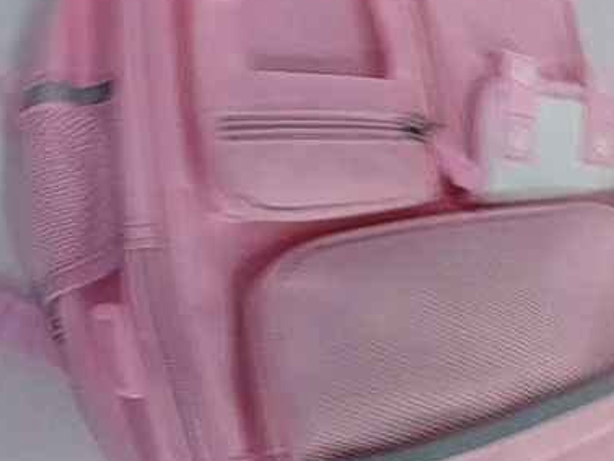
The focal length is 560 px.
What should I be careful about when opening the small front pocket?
Pull the zipper gently along its track.
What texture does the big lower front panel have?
It has a fine ribbed or mesh-like texture.
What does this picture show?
It shows a blurry close-up of a pink backpack with a zipped pocket, a side pocket and a paler item at the right.
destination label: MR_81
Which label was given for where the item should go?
The destination label is MR_81.
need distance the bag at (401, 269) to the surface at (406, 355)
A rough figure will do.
approx. 35 millimeters
